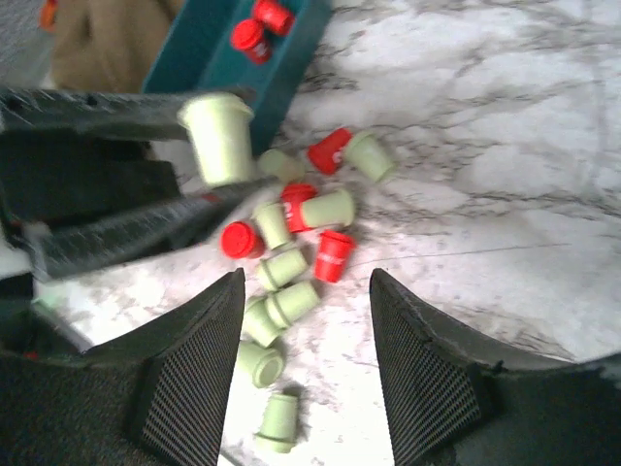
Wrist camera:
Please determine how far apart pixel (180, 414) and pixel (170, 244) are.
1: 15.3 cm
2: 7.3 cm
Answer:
1: 15.3 cm
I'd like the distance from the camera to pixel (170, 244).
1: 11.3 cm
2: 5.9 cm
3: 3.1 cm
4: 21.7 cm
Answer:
4: 21.7 cm
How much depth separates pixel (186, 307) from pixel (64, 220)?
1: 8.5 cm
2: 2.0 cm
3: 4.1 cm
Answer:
1: 8.5 cm
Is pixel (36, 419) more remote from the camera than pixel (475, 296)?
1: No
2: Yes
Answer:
1: No
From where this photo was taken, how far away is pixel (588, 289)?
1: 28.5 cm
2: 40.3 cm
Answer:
1: 28.5 cm
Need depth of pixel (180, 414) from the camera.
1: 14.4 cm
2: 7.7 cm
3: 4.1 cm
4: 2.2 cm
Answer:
2: 7.7 cm
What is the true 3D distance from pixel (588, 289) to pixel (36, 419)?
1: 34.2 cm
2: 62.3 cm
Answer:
1: 34.2 cm
